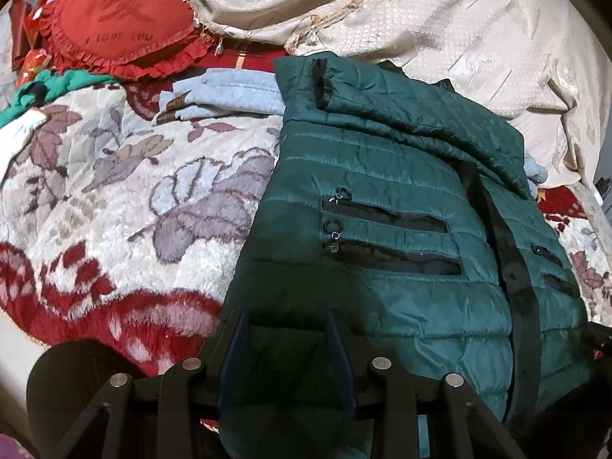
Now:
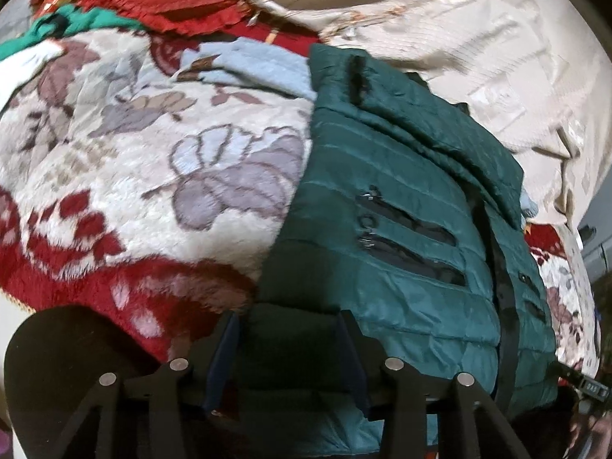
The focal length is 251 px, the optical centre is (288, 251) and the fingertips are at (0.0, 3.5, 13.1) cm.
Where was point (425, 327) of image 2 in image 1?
[407, 329]
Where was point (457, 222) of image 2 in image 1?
[447, 206]
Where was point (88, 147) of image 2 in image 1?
[83, 202]
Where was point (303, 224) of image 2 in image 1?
[259, 243]
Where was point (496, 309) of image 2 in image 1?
[504, 293]
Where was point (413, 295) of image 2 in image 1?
[390, 296]
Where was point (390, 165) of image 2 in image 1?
[362, 162]
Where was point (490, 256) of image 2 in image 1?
[491, 235]
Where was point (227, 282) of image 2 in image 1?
[195, 307]
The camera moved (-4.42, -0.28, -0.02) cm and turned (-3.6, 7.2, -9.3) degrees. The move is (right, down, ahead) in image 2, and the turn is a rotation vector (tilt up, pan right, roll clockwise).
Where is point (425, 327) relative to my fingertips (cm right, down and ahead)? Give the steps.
In image 1: (407, 329)
Lens distortion: too large to triangulate
Depth ≈ 14.4 cm
Right of the camera ≈ 9.2 cm
Down from the camera ≈ 5.1 cm
Offset = (right, down, depth) - fingertips = (9.2, 5.1, 14.4) - (0.0, 3.5, 13.1) = (9.2, 1.6, 1.3) cm
Between the fingers? no
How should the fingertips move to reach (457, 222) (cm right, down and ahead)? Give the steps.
In image 1: (447, 206)
Lens distortion: too large to triangulate
Depth ≈ 21.4 cm
Right of the camera ≈ 17.4 cm
Down from the camera ≈ -2.9 cm
Offset = (right, down, depth) - fingertips = (17.4, -2.9, 21.4) - (0.0, 3.5, 13.1) = (17.4, -6.4, 8.3) cm
Between the fingers? no
